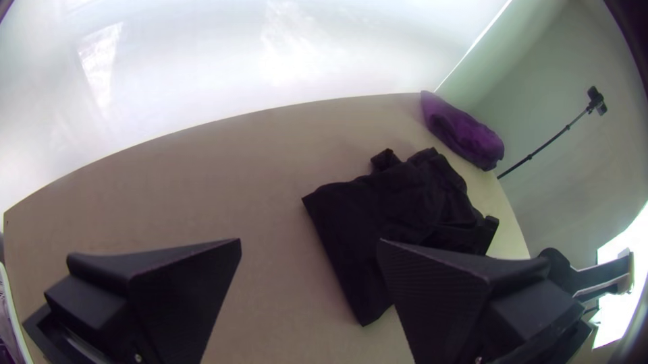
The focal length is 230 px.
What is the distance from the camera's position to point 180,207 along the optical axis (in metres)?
0.27

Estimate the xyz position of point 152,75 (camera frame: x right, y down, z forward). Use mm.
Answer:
(-273, -197, 309)

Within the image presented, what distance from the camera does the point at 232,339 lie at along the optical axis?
22.3 centimetres

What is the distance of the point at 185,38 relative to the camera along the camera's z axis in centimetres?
28.6

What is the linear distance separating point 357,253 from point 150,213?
0.937 feet

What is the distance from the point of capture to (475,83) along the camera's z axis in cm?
103.2

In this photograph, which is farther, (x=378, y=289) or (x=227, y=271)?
(x=378, y=289)

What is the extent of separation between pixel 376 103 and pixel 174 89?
0.43m

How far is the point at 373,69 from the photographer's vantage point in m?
0.60

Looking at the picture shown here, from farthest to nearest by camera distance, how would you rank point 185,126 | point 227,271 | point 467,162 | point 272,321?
point 467,162
point 185,126
point 272,321
point 227,271

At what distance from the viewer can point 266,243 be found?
11.44 inches

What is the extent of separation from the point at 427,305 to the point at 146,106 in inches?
19.66

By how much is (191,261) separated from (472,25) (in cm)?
100.2

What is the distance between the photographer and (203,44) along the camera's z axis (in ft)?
1.04

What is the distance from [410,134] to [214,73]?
43.2 centimetres

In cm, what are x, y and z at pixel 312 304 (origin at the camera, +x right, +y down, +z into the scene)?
(0.7, 15.1, 27.1)

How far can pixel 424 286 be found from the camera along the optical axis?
0.224 ft

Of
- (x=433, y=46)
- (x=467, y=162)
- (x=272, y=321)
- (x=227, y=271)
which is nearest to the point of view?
(x=227, y=271)

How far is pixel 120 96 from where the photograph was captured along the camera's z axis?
298mm

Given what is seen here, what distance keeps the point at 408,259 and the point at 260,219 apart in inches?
9.61

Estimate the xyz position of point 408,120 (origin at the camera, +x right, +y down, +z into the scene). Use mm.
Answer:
(238, -156, 502)

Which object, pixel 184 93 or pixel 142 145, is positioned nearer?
pixel 142 145

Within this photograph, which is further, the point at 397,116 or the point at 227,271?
the point at 397,116
